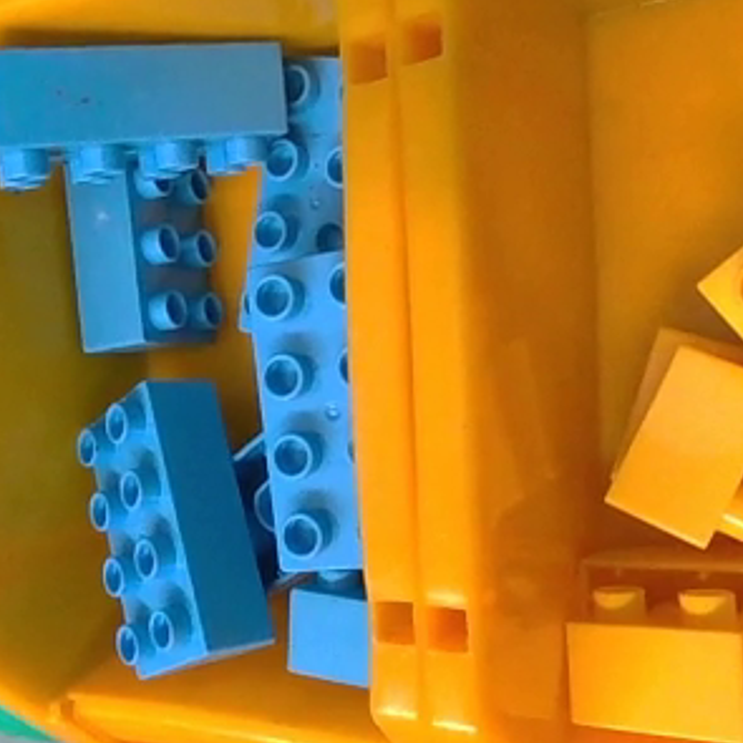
Query: how long the blue brick seen at 180,567 is, in centimeters? Just the number.
Result: 6.3
Query: How much distance lies between the blue brick seen at 180,567 and the orange bin seen at 661,18, point to point, in centimeters? Just the number.
Result: 15.2
Query: i need the depth for the blue brick seen at 180,567
Use centimeters. Just the number.
Result: 21.6
